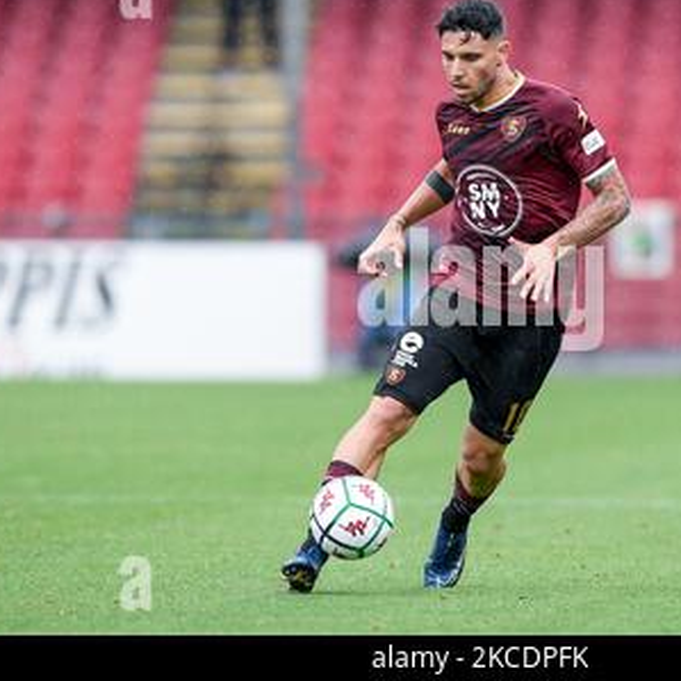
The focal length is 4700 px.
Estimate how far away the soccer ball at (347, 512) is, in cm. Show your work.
Edges: (309, 518), (396, 518)
Real size ~ 29.9 cm
Size in pixels = 396 - 309 = 87 px
Depth = focal length * real size / size in pixels = 4700 * 29.9 / 87 = 1615.3 cm
